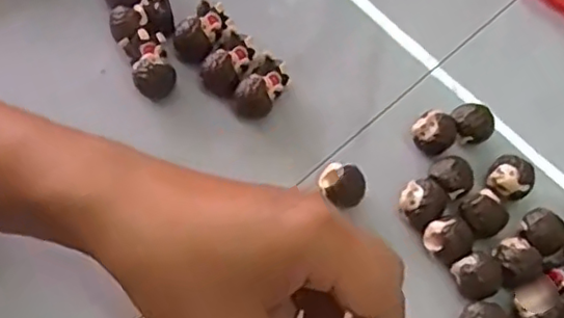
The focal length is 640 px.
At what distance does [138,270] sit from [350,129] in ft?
0.615

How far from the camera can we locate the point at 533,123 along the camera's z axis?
416 mm

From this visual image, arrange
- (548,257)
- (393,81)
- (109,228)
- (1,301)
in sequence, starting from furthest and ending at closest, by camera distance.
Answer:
(393,81) > (548,257) > (1,301) > (109,228)

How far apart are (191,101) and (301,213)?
151 mm

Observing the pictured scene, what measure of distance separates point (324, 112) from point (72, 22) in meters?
0.165

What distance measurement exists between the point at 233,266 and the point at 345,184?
12.2cm

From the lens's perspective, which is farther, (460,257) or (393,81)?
(393,81)

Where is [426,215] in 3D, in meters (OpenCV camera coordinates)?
(0.079, 0.031, 0.355)

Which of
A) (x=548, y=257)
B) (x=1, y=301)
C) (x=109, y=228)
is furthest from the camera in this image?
(x=548, y=257)

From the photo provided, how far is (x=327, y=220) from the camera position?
0.256 m

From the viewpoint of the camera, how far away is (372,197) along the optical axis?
14.39 inches

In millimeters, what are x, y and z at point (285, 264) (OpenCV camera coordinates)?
(1, 41, 251)

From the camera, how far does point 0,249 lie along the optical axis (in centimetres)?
33.5

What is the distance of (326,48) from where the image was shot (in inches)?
16.39

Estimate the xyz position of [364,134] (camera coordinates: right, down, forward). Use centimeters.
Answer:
(5.0, -1.5, 39.2)

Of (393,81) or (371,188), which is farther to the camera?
(393,81)

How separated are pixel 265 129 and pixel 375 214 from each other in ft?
0.267

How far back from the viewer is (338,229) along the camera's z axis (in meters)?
0.257

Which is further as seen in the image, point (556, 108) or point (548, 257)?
point (556, 108)

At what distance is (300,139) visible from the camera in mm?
382

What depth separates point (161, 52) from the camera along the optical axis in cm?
37.8

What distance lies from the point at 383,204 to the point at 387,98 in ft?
0.247

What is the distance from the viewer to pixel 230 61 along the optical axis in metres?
0.376
